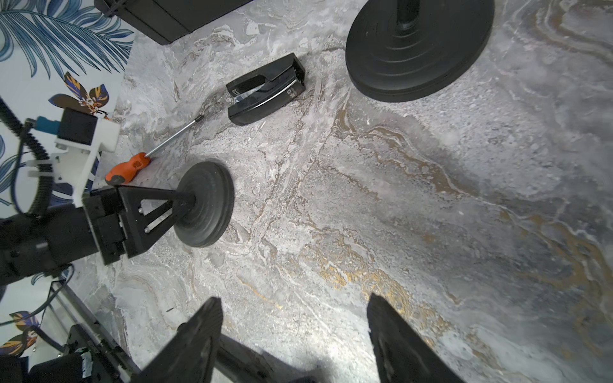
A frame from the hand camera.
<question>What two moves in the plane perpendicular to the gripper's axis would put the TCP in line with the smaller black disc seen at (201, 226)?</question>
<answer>12 cm left, then 7 cm down</answer>
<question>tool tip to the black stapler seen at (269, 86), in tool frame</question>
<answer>3 cm left, then 7 cm up, then 20 cm forward</answer>
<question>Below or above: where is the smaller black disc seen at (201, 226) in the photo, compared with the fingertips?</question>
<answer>above</answer>
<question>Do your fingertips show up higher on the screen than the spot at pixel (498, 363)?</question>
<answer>yes</answer>
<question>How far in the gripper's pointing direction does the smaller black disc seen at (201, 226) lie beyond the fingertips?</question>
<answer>16 cm</answer>
